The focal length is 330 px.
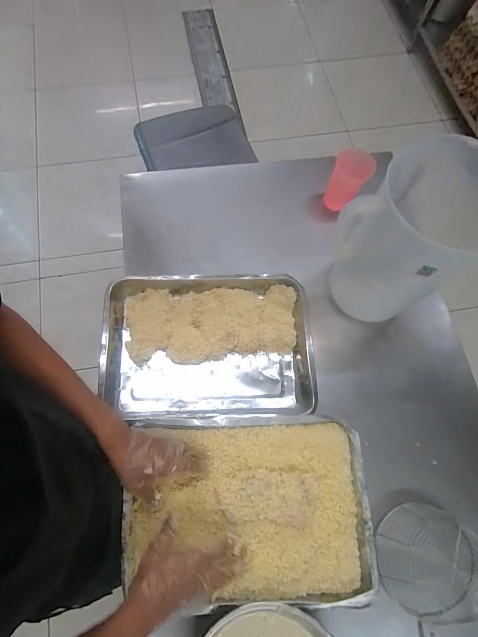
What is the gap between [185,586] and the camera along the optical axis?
1.236 ft

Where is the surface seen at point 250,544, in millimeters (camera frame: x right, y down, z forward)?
(15, 348, 473)

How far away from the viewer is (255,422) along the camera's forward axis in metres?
0.544

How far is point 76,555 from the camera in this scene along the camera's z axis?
36.2 centimetres

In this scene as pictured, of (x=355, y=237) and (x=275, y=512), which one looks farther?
(x=355, y=237)

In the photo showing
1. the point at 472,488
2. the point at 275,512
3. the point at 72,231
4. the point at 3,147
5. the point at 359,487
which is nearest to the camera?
the point at 275,512

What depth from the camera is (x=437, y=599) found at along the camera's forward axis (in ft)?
1.612

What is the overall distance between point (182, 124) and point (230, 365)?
1.068 meters

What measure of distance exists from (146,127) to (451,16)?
1.978m

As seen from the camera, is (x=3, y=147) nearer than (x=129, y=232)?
No

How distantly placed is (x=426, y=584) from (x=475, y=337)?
145.0cm

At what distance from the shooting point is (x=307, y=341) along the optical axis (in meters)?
0.647

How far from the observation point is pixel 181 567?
386 mm

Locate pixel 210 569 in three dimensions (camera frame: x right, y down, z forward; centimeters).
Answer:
(-3.9, 33.3, 40.0)

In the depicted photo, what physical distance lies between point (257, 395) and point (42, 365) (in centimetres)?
37.1

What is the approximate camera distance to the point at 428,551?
51.1 cm

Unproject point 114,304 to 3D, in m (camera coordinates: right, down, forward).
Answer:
(-0.256, -0.023, 0.644)

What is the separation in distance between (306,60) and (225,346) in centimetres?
252.3

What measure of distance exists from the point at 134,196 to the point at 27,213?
5.394ft

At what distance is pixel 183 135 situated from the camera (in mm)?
1285

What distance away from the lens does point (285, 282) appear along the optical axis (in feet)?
2.210

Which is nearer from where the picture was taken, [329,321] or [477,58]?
[329,321]

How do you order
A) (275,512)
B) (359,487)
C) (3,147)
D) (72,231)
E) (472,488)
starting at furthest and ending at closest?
(3,147) > (72,231) > (472,488) > (359,487) > (275,512)
